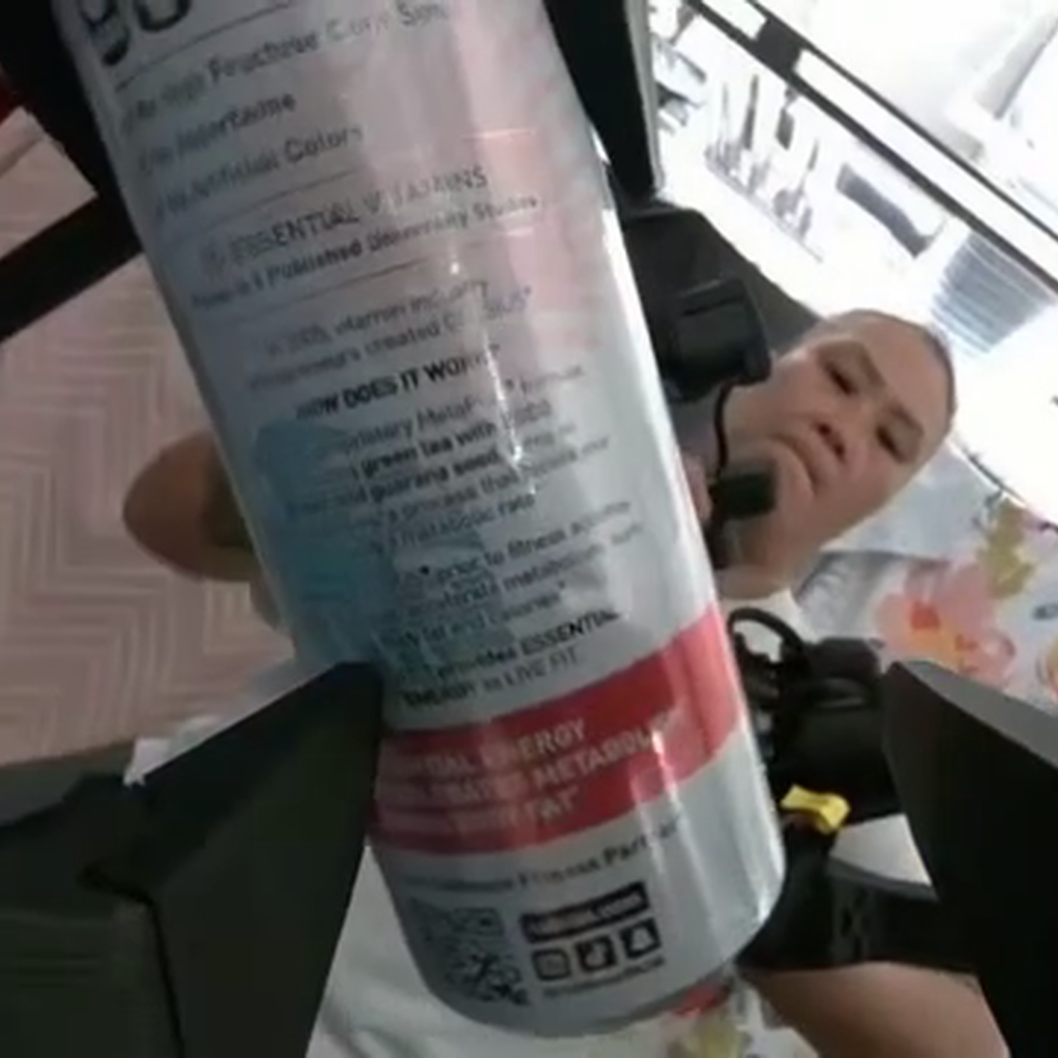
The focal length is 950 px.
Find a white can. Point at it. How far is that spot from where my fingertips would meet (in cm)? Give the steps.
Where the fingertips would meet: pixel (632, 703), depth ~ 11.0 cm
White can: pixel (348, 136), depth ~ 10.3 cm
Forward = object depth - fingertip depth = 10.3 - 11.0 = -0.7 cm
Right of the fingertips ~ -3.1 cm
Down from the fingertips ~ -6.3 cm
Distance = sqrt(forward**2 + right**2 + down**2) = sqrt((-0.7)**2 + (-3.1)**2 + (-6.3)**2) = 7.1 cm
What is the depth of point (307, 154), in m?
0.103
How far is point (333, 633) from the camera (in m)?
0.114
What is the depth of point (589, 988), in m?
0.118
